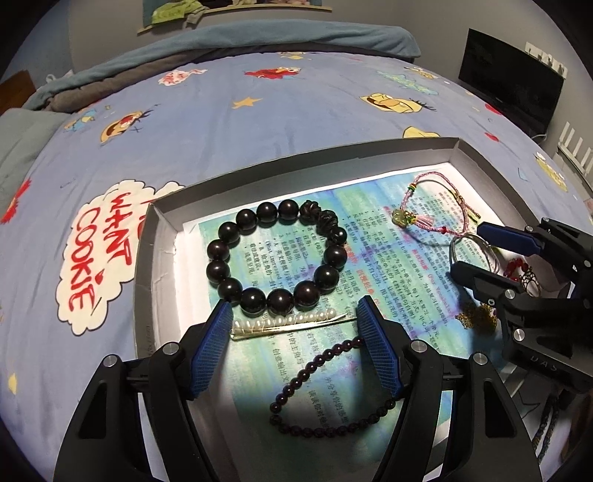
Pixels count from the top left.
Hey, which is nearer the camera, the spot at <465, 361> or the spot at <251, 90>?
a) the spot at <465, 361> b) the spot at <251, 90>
a)

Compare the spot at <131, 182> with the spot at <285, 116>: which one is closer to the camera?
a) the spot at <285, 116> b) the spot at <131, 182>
b)

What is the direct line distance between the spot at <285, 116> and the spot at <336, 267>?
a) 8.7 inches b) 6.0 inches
a)

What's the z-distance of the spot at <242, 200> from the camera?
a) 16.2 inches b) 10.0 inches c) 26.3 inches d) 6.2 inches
d)

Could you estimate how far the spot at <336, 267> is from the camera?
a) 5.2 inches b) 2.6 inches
a)

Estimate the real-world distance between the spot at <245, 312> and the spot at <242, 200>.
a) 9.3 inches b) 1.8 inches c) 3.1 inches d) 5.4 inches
c)

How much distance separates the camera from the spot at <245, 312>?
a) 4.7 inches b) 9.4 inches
a)

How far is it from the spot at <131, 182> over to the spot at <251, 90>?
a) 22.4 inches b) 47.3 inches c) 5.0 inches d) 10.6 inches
d)

